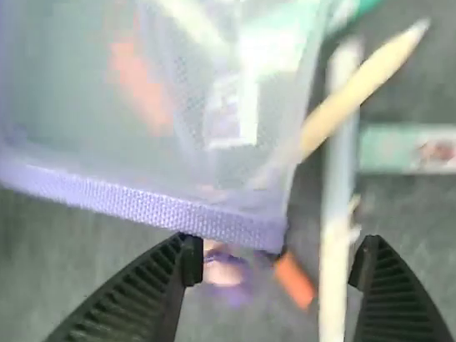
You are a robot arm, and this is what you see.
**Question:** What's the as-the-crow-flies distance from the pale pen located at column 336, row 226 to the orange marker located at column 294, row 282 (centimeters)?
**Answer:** 3.2cm

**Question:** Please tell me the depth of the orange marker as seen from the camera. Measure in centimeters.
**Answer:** 16.9cm

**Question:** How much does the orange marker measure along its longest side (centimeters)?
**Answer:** 2.6cm

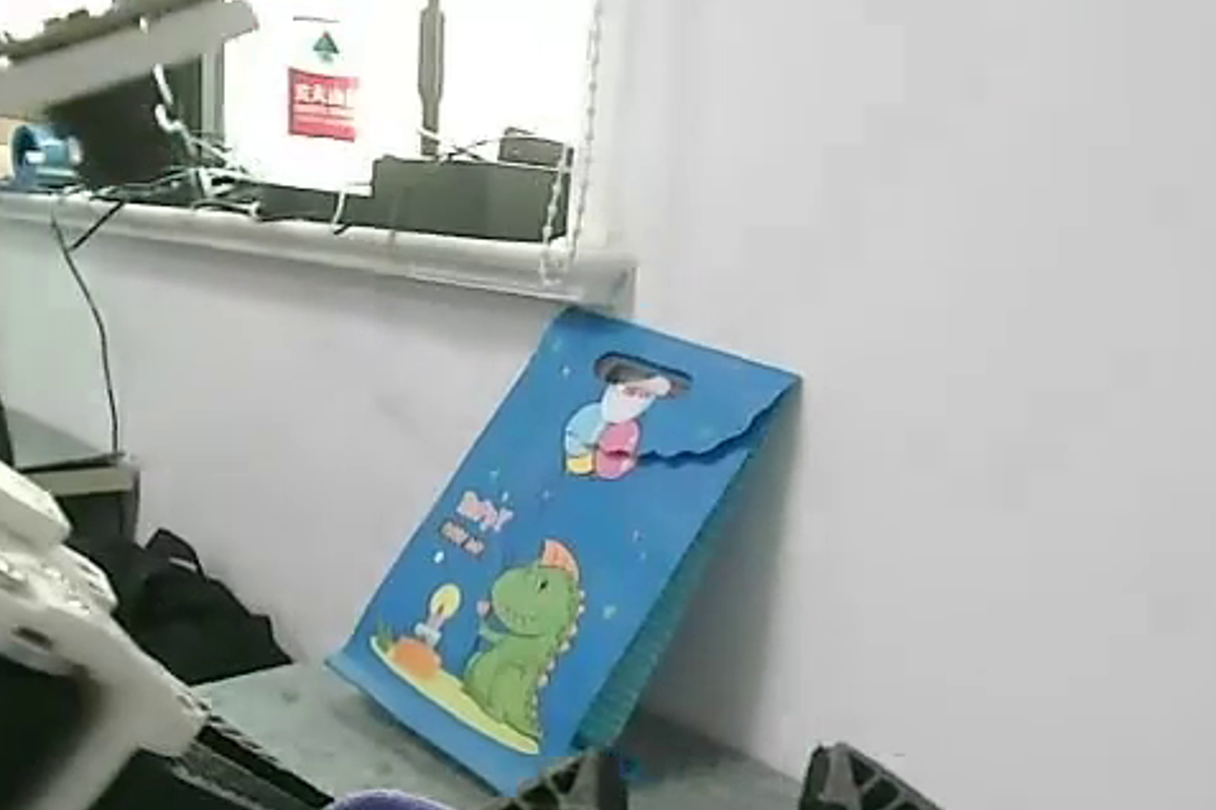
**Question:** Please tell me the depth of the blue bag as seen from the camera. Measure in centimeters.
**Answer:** 59.2cm

